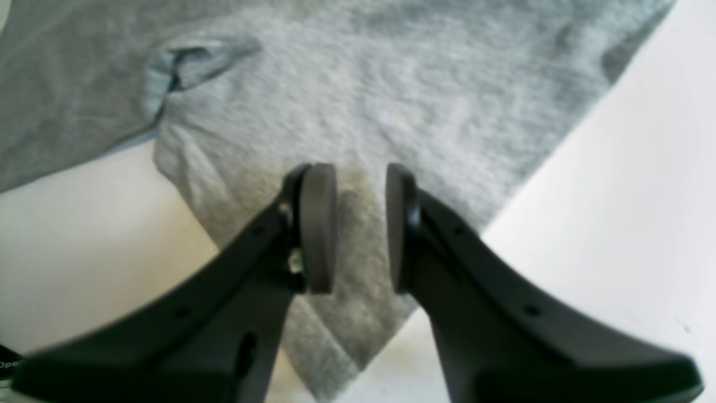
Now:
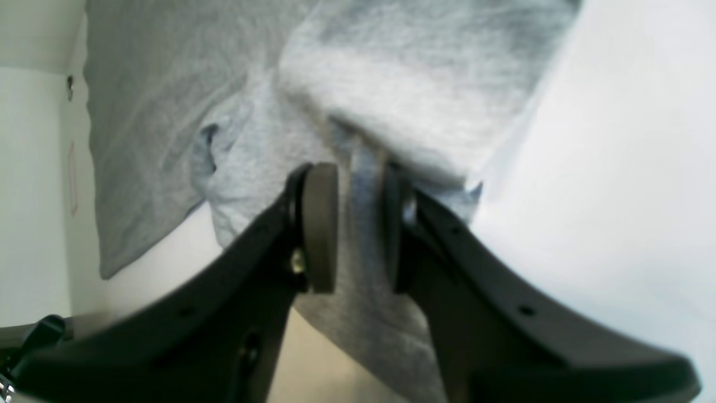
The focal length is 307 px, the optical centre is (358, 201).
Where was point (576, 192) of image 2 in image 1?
[597, 234]
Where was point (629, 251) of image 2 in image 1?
[622, 285]
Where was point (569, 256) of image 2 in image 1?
[578, 281]
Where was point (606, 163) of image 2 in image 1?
[624, 218]
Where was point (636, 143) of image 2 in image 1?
[648, 210]
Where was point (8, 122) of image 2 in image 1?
out of view
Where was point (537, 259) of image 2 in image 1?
[553, 279]
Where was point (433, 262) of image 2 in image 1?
on the gripper
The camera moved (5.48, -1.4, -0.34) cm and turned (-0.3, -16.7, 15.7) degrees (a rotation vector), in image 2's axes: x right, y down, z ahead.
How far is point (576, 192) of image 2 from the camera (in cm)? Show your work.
Same point in image 1: (597, 234)
Lens distortion: small
Without the rotation = (597, 234) rotated by (0.3, 16.7, -15.7) degrees = (789, 139)
Shift in x = 789 - 576 = 213 px
Pixels from centre = 789 - 358 = 431 px
Depth = (focal length × move right - pixels from centre × move ahead) / shift = (307 × 5.48 - 431 × (-0.34)) / 213 = (1682.36 - (-146.54)) / 213 = 1828.9 / 213 = 8.6 cm
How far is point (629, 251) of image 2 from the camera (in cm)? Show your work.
Same point in image 1: (622, 285)
Lens distortion: small
Without the rotation = (622, 285) rotated by (0.3, 16.7, -15.7) degrees = (859, 197)
Shift in x = 859 - 629 = 230 px
Pixels from centre = 859 - 358 = 501 px
Depth = (focal length × move right - pixels from centre × move ahead) / shift = (307 × 5.48 - 501 × (-0.34)) / 230 = (1682.36 - (-170.34)) / 230 = 1852.7 / 230 = 8.1 cm
